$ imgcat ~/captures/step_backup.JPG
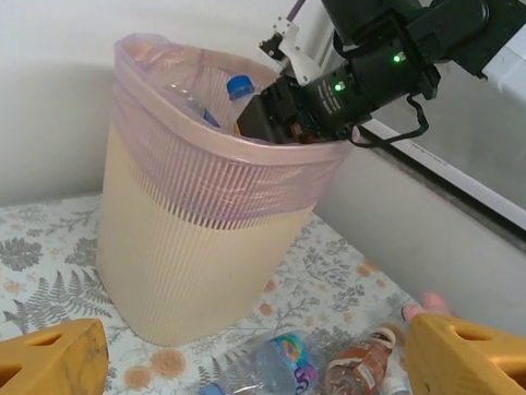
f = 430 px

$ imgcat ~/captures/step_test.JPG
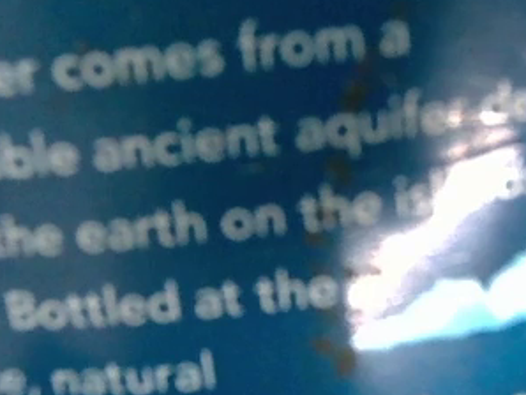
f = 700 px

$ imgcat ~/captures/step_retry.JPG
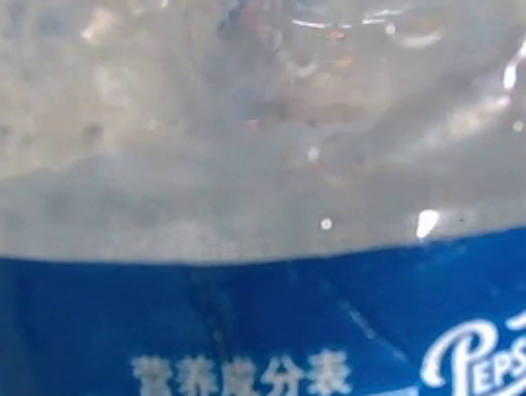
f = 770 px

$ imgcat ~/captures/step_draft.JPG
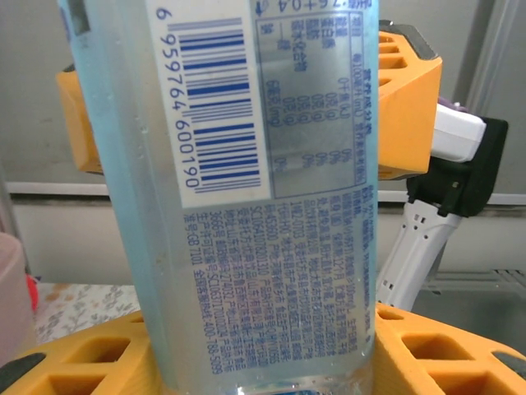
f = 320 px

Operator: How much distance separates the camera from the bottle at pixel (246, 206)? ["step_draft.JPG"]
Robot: 57 millimetres
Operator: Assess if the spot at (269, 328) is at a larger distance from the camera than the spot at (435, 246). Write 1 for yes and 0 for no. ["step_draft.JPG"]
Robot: 0
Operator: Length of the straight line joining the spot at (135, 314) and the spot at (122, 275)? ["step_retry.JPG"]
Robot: 2 millimetres
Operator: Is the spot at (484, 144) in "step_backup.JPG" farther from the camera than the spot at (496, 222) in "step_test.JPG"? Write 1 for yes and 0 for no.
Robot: 1
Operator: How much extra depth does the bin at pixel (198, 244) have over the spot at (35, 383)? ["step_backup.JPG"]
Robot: 372 millimetres
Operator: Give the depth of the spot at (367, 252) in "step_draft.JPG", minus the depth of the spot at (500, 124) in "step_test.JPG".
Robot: 21 millimetres
